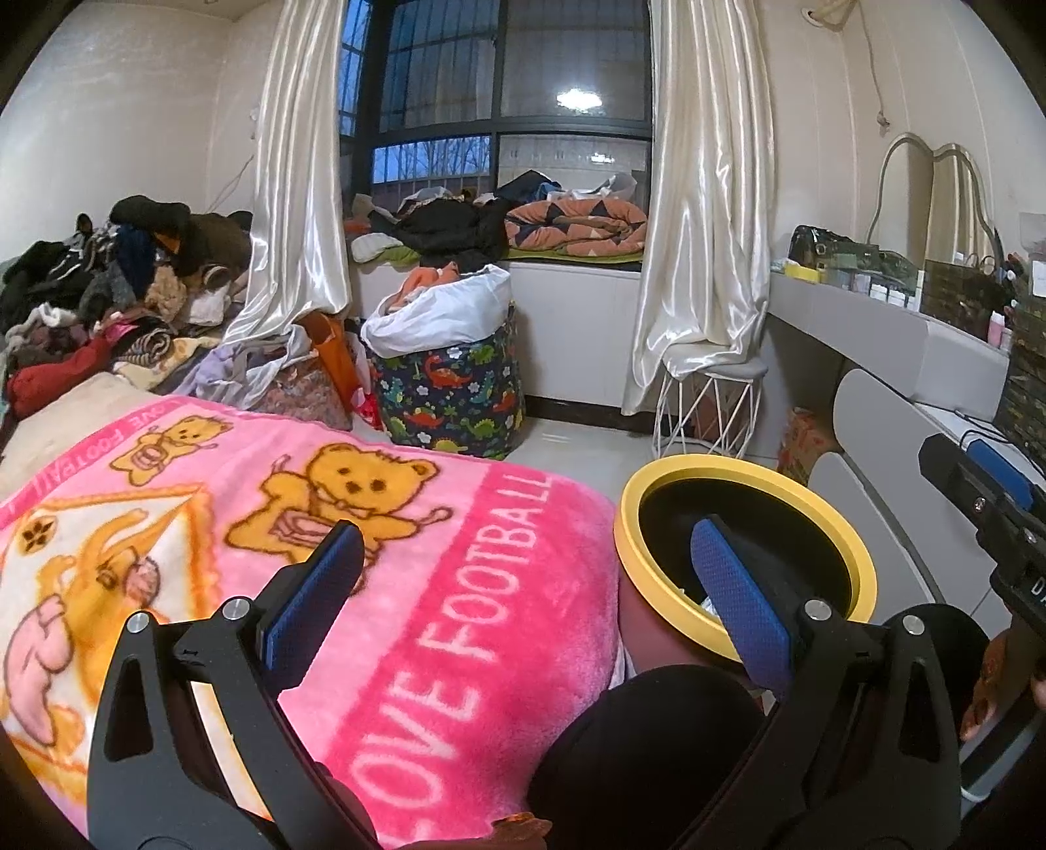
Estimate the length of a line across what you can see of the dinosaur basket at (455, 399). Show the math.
Real size ≈ 48.9 cm
Edge pixels: (379, 403), (519, 380)
Apparent size = √((519 - 379)² + (403 - 380)²) = 142 px
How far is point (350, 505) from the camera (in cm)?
37.4
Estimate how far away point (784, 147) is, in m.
1.004
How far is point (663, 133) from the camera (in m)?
1.000
